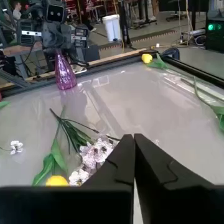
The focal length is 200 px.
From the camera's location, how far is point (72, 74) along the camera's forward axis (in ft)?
2.195

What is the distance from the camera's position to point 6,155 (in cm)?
40.4

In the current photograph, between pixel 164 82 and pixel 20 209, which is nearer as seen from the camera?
pixel 20 209

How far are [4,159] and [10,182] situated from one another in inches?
3.05

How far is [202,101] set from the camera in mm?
449

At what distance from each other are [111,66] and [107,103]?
0.956 ft

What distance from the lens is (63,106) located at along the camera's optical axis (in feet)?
1.818

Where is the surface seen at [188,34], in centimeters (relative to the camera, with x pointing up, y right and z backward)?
(157.5, 153.7, -403.3)

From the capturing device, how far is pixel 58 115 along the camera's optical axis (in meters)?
0.517

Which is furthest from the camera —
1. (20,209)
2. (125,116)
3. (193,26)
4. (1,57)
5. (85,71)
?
(193,26)

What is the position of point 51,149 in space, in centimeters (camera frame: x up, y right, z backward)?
(-7.1, -11.4, -37.9)

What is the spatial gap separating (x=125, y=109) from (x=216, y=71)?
2.572 m

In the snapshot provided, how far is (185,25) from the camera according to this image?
14.422 feet

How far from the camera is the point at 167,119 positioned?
0.414 meters

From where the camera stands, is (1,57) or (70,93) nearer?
(70,93)

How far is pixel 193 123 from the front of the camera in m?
0.389

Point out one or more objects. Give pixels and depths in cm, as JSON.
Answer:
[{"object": "purple vase", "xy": [65, 74], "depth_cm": 65.4}]

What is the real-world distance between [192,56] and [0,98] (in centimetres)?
324.2
